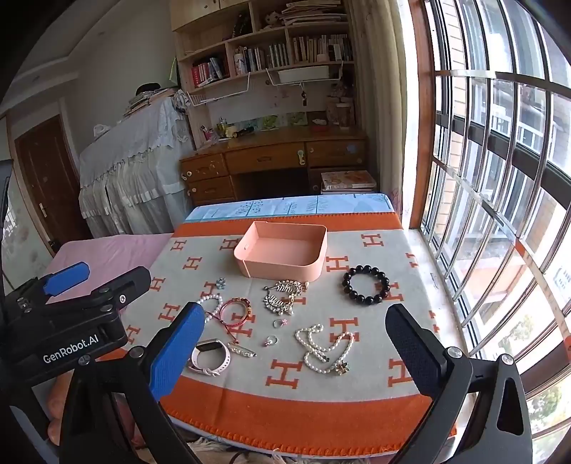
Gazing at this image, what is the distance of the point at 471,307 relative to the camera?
612mm

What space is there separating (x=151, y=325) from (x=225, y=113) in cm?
173.0

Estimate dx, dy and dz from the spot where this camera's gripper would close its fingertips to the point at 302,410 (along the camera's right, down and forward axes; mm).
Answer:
(11, 187, 108)

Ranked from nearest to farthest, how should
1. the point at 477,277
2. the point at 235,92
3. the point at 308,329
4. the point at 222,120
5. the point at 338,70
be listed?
the point at 308,329 < the point at 477,277 < the point at 338,70 < the point at 235,92 < the point at 222,120

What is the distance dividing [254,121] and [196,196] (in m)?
0.765

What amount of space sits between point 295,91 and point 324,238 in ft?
4.909

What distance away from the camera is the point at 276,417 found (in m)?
0.233

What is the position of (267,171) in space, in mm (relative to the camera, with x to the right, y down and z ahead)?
(-177, -510, 1451)

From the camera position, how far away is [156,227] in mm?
1556

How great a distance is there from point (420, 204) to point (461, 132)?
461 millimetres

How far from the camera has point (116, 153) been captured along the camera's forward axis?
130.8 centimetres

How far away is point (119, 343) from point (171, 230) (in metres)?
1.735

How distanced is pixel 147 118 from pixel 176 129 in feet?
0.994

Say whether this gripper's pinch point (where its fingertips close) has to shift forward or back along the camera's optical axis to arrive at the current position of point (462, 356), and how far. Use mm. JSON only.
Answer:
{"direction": "back", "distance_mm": 70}

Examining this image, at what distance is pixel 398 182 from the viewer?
73.5 cm

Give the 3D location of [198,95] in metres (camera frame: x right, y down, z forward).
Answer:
(-0.722, -1.147, 1.266)

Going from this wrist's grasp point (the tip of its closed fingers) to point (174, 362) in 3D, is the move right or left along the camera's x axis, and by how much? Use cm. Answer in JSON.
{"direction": "left", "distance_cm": 5.3}

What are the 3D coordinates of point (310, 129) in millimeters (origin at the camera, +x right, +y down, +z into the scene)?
(118, -790, 1340)

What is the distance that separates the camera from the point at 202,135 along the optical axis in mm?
1480

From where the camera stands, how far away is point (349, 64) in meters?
1.007

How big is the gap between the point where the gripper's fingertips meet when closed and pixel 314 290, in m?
0.278

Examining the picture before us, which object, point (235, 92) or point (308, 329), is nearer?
point (308, 329)

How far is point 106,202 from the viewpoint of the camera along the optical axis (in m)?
1.426

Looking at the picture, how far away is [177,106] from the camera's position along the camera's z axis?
3.944 feet

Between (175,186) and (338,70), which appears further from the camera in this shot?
(175,186)

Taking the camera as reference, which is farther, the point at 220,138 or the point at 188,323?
the point at 220,138

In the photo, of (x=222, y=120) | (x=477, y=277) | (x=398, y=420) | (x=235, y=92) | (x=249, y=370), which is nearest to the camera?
(x=398, y=420)
